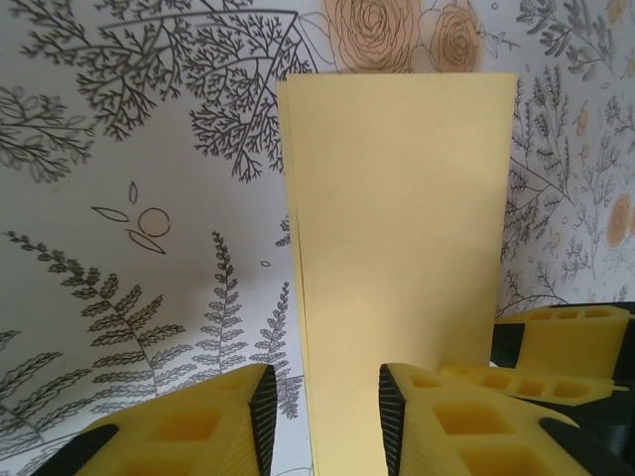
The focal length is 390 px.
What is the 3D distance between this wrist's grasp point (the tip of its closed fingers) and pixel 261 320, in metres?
0.032

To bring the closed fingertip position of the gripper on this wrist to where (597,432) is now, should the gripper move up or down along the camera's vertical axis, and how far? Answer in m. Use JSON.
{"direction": "down", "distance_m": 0.019}

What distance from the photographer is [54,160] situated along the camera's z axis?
8.0 centimetres

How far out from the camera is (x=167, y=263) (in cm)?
9.8

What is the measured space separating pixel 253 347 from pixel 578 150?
0.215 meters

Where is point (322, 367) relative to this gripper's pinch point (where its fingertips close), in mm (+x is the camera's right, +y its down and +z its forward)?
(-1, 11, 42)

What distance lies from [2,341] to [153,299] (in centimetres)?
3.1

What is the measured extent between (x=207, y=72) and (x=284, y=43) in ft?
0.079

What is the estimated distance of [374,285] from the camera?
0.451 feet

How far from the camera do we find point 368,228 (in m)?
0.130

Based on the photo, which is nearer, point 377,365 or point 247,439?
point 247,439

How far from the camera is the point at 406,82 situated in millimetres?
124

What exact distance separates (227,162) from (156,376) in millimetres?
60

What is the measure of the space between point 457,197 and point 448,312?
0.049m

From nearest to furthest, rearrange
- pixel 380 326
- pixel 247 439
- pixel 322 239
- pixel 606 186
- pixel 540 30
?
1. pixel 247 439
2. pixel 322 239
3. pixel 380 326
4. pixel 540 30
5. pixel 606 186

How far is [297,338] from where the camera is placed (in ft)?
0.416

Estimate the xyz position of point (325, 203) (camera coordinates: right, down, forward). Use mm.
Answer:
(2, -11, 121)

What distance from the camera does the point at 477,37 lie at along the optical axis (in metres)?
0.150

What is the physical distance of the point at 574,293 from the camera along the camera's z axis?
25.6cm

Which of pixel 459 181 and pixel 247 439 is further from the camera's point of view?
pixel 459 181

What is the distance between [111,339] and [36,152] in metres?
0.046

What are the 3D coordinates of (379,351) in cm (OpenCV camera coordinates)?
(2.2, 4.3, 14.7)

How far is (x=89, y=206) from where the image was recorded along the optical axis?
86 millimetres

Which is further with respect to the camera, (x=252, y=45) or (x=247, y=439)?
(x=252, y=45)

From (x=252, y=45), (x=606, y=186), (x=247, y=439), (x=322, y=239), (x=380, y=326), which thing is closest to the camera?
(x=247, y=439)

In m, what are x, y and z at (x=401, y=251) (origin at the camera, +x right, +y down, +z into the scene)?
(0.029, 0.005, 0.139)

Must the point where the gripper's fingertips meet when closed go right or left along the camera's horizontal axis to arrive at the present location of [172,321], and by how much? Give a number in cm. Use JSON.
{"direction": "left", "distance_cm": 4.1}
